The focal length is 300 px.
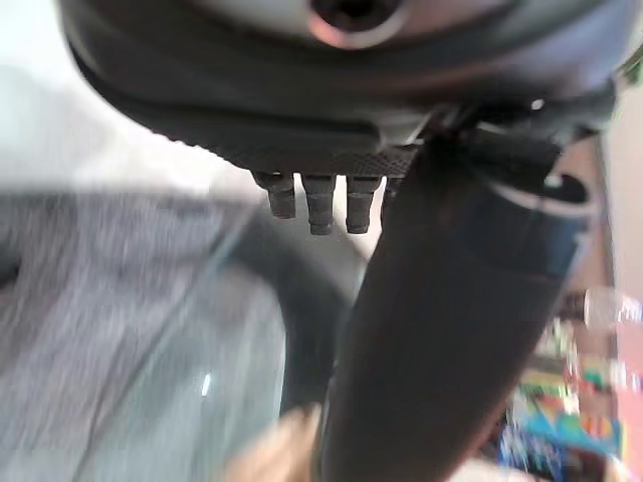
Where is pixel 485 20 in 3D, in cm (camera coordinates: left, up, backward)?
(-2.0, 3.1, -4.0)

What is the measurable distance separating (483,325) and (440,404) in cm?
2.3

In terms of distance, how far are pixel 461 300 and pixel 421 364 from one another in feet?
0.057

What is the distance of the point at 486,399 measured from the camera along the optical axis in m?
0.065

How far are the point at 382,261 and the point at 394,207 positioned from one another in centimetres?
1.2

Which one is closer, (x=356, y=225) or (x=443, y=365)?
(x=443, y=365)

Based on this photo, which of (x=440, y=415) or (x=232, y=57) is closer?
(x=232, y=57)

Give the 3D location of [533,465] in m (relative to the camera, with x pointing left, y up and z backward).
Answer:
(-0.262, -0.282, -0.405)

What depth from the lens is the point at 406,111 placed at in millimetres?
53

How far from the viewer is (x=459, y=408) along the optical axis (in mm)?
67

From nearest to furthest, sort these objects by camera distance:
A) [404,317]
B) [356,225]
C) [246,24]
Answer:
[246,24]
[404,317]
[356,225]

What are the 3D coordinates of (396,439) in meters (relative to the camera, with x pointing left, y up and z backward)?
(-0.015, -0.046, -0.076)

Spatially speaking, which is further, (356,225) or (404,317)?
(356,225)

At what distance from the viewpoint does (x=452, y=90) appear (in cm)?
4.9

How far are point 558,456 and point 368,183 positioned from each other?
504mm

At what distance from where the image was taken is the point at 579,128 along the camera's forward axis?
5.4 cm

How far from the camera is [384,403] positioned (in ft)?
0.239

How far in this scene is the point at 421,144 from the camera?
0.061 m

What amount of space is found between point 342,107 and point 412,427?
2.83 inches

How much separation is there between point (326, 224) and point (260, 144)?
13.2cm

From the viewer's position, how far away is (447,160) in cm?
5.6

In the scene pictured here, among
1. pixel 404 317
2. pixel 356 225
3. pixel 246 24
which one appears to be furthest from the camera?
pixel 356 225

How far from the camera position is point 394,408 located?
72 mm
